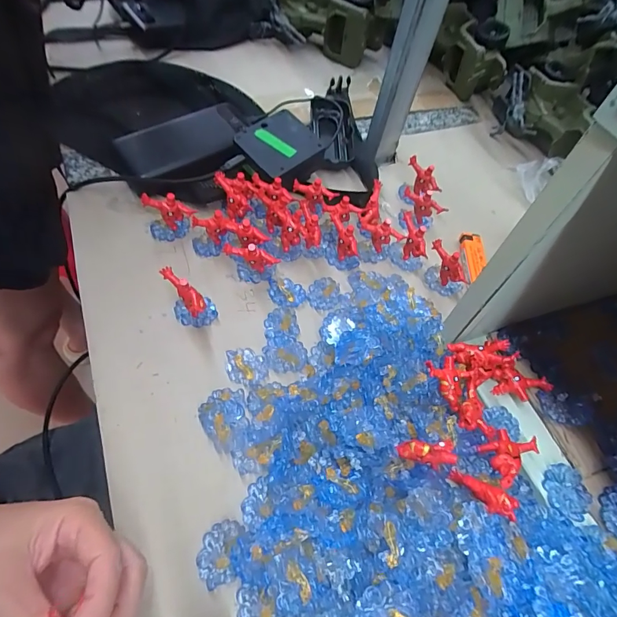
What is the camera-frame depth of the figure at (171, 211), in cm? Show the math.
Edges: (140, 196), (177, 228)
Physical span parallel to the image plane: about 4.8 cm
Span in pixels = sqrt((177 - 140)^2 + (228 - 196)^2) = 49 px
Focal length: about 400 px
Depth = focal length * physical span / span in pixels = 400 * 4.8 / 49 = 39.2 cm
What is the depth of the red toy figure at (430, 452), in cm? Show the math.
Edges: (398, 454), (456, 455)
Physical span parallel to the image plane: about 4.0 cm
Span in pixels = sqrt((456 - 398)^2 + (455 - 454)^2) = 58 px
Depth = focal length * physical span / span in pixels = 400 * 4.0 / 58 = 27.6 cm
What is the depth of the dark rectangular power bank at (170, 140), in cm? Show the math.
Edges: (127, 164), (242, 125)
Physical span parallel to the image plane: about 13.9 cm
Span in pixels = sqrt((242 - 127)^2 + (164 - 125)^2) = 121 px
Depth = focal length * physical span / span in pixels = 400 * 13.9 / 121 = 46.0 cm
